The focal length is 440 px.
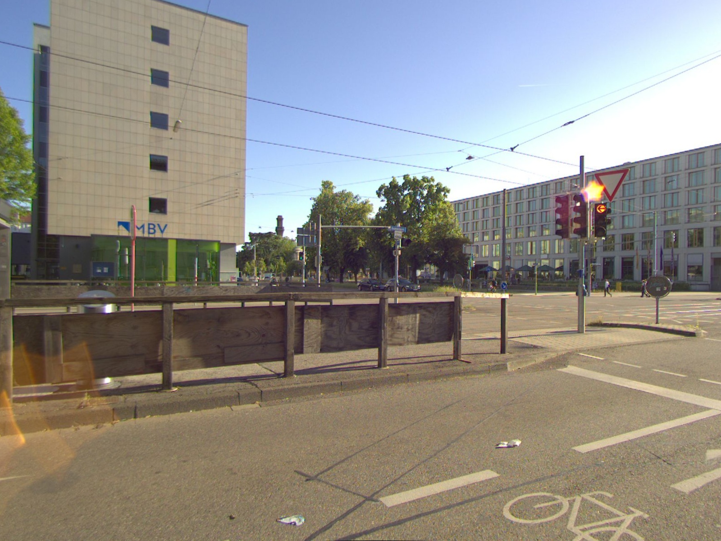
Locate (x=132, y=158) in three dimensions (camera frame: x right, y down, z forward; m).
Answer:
(-17.87, -8.45, 35.76)

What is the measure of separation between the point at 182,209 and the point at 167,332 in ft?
115

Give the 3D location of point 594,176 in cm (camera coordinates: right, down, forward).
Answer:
(586, -227, 1088)

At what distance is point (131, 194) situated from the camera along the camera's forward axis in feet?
117

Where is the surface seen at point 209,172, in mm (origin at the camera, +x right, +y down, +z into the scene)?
(-12762, -7970, 38401)

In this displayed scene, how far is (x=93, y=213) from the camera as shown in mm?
34512

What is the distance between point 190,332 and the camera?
530 centimetres

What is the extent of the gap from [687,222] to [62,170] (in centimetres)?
8676

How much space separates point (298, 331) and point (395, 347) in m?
2.75

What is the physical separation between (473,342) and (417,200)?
5960 centimetres

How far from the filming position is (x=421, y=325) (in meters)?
6.87

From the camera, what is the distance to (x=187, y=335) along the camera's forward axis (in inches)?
209

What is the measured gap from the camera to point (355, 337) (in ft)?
20.7

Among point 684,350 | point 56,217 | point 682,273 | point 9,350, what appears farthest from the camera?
point 682,273

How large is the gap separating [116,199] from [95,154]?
3413mm

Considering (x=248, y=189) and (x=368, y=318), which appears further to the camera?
(x=248, y=189)

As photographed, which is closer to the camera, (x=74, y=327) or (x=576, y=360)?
(x=74, y=327)

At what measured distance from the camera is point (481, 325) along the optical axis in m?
12.7

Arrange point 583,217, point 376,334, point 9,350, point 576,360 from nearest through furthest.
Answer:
point 9,350, point 376,334, point 576,360, point 583,217

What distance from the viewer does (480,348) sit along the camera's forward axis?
7.97m

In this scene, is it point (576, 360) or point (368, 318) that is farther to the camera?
point (576, 360)

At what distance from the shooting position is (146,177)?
3621cm

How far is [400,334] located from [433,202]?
63626 mm
